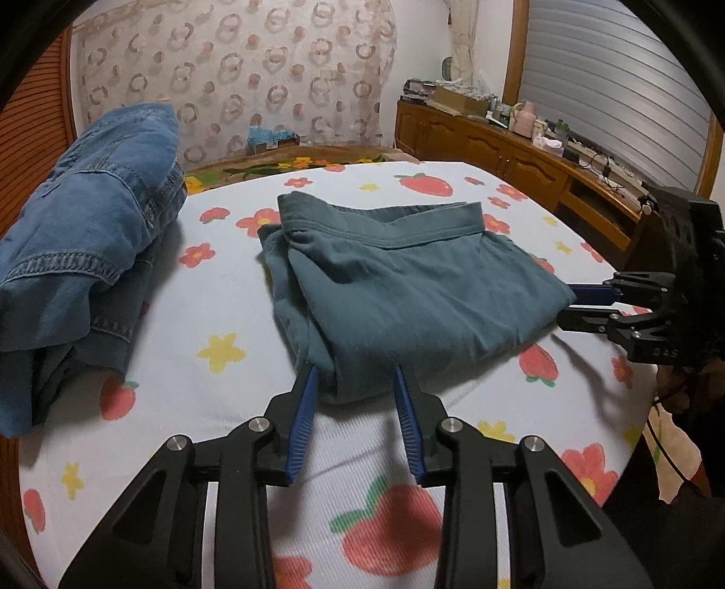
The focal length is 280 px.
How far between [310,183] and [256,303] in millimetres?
200

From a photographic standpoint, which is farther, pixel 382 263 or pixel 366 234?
pixel 366 234

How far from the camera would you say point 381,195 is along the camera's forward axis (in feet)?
0.985

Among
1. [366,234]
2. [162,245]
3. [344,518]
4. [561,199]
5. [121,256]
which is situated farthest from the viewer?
[561,199]

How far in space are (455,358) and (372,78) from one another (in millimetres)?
2119

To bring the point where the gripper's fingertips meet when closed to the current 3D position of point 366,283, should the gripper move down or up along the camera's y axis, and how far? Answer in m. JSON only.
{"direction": "up", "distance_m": 0.047}

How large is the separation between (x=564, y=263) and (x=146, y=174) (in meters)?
0.392

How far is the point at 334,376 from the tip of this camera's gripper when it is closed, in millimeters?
14

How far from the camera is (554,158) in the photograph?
93.1cm

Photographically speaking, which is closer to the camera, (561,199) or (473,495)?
(473,495)

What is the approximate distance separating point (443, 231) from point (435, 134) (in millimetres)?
1768

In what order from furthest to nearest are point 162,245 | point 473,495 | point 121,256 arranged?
1. point 162,245
2. point 121,256
3. point 473,495

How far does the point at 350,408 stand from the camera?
0.133 m

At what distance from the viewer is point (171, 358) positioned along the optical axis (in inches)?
5.56

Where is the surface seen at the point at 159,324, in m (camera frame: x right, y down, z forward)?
(-0.132, 0.012, 0.157)

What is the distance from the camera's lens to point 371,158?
1171mm

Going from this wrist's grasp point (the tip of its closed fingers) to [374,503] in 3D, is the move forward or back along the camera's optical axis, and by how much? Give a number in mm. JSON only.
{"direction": "back", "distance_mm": 31}

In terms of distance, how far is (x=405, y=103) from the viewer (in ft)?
5.458

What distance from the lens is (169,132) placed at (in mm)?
171

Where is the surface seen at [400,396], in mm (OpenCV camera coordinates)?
(17, 33, 100)

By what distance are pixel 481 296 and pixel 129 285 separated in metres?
0.236

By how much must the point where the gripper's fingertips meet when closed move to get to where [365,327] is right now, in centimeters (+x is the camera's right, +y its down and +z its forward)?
(0.5, -2.5, -0.6)

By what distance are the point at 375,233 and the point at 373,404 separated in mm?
120

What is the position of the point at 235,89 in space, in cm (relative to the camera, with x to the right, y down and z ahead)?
(-75.2, -137.0, 126.2)

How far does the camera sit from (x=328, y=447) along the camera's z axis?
117mm

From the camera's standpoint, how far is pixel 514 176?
3.801 ft

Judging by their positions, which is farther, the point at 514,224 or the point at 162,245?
the point at 514,224
